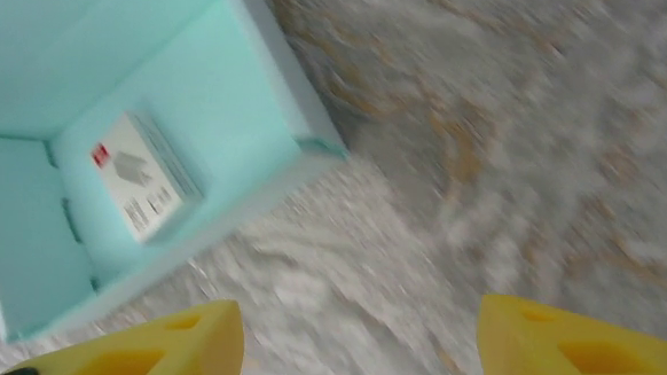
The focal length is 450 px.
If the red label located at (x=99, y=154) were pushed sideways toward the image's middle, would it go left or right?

right

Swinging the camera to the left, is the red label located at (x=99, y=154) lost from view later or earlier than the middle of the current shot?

later

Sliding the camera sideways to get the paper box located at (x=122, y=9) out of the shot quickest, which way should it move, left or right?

right

